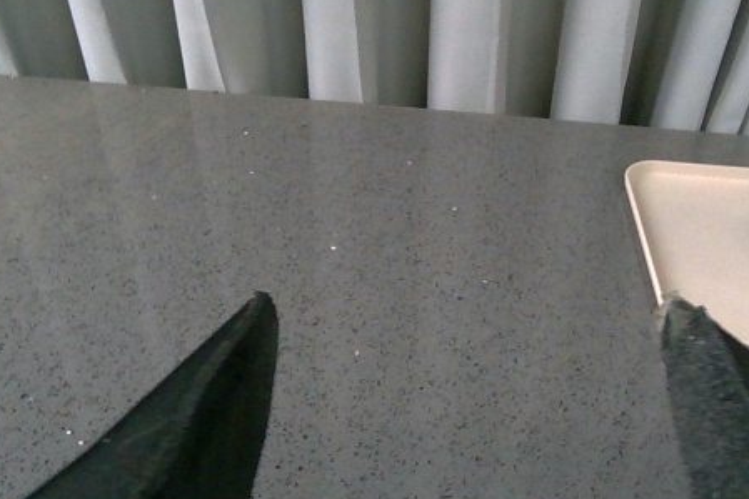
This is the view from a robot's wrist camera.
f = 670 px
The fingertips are 23 centimeters off the table.
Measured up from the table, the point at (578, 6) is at 12 centimeters.
